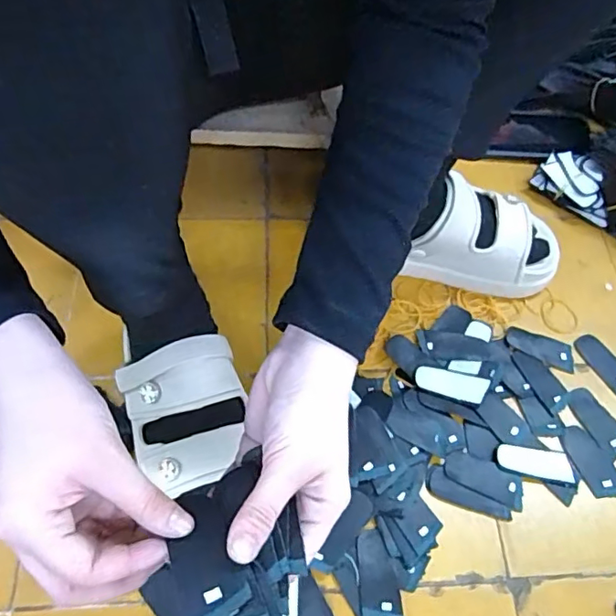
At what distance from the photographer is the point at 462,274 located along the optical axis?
0.580 m

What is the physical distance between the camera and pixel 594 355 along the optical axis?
0.560 metres

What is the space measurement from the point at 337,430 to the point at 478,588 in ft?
0.811

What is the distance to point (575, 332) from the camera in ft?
1.902

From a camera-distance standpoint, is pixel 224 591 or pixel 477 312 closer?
pixel 224 591

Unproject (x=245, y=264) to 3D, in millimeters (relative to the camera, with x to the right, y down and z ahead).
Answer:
(-67, -43, 625)

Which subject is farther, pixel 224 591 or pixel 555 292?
pixel 555 292

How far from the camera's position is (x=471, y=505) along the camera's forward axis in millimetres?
474

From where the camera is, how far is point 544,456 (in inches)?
19.51

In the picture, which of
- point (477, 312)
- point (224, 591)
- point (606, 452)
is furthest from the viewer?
point (477, 312)

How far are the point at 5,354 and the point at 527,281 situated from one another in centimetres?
48.3

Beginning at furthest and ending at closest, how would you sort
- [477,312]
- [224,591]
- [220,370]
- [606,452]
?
[477,312] → [606,452] → [220,370] → [224,591]

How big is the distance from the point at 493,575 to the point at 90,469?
0.348 metres

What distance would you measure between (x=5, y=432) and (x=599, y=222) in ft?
2.096

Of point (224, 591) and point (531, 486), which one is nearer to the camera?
point (224, 591)

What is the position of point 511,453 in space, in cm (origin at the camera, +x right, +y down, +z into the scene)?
(18.9, 13.7, 49.4)

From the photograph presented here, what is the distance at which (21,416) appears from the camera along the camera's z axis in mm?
267

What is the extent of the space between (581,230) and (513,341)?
0.187 meters

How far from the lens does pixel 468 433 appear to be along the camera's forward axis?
1.672 ft

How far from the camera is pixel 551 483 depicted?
484 mm

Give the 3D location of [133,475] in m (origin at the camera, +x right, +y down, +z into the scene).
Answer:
(-0.085, 0.085, 0.272)

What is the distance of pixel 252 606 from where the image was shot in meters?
0.252

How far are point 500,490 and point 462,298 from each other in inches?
8.19
